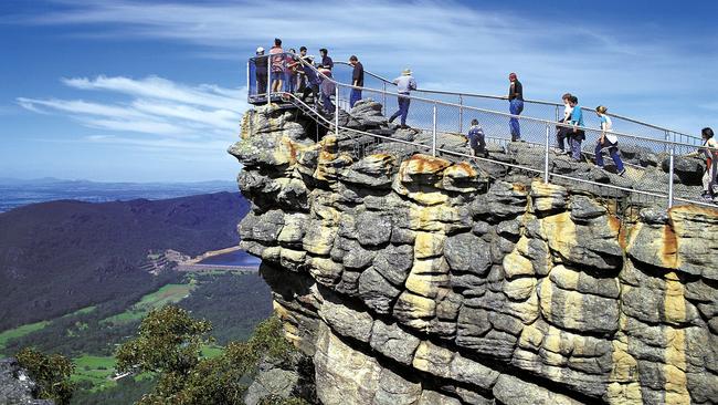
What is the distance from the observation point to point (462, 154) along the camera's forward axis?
1795 cm

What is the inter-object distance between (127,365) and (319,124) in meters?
13.6

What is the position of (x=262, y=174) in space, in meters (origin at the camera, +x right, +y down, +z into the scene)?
(-4.31, -1.26, 23.88)

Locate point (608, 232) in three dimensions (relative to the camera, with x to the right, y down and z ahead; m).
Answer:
(7.00, 0.85, 15.06)

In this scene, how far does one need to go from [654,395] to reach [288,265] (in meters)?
14.2

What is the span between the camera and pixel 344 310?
21.0 metres

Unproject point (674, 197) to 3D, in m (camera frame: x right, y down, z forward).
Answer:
(8.70, -0.14, 14.78)

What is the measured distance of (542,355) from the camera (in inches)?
636

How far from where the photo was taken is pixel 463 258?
17.4 metres

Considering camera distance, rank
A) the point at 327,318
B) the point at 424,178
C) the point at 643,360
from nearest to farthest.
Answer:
the point at 643,360 → the point at 424,178 → the point at 327,318

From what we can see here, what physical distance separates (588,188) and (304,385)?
16947 mm

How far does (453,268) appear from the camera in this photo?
57.8ft

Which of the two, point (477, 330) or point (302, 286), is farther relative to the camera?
point (302, 286)

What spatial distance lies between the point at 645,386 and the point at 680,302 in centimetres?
273

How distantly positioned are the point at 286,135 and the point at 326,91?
2616mm

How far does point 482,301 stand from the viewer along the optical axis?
17297 millimetres

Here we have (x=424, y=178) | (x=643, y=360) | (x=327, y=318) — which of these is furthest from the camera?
(x=327, y=318)

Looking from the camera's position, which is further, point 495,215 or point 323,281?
point 323,281

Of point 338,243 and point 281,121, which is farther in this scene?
point 281,121

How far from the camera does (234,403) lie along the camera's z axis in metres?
23.5

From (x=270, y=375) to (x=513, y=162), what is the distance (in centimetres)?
1675

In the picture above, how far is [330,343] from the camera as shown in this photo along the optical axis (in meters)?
22.0

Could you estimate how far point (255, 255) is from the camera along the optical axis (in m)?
24.7
